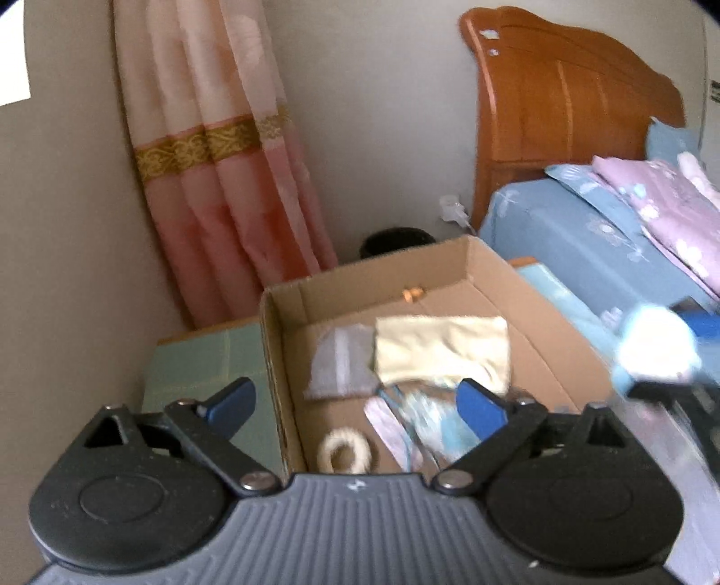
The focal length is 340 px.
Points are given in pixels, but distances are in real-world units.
Operator: Point [326, 141] from point [548, 160], distance?
Robot: Around 30.1 inches.
Operator: Looking at this photo, what's the depth of point [147, 213]?
Robot: Around 20.5 inches.
Operator: Is point [371, 34] nearer the camera than point [548, 160] is? True or false?
Robot: True.
